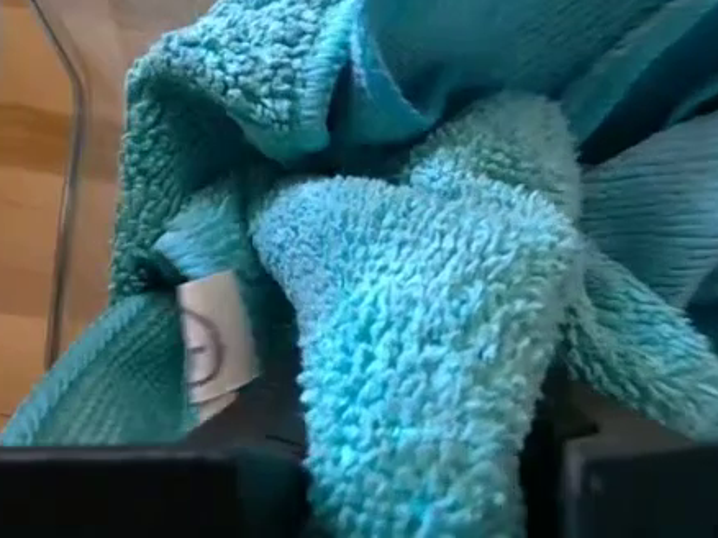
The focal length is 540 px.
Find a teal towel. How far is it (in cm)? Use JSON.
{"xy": [427, 325], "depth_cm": 6.4}
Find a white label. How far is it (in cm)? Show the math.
Pixel: (210, 350)
Edge pixels: (185, 352), (254, 337)
Apparent size = sqrt((254 - 185)^2 + (352 - 337)^2) = 71 px
Actual size: about 1.2 cm
Distance = focal length * actual size / apparent size = 540 * 1.2 / 71 = 9.1 cm
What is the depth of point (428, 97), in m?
0.088
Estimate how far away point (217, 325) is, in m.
0.087
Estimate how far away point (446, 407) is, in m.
0.060
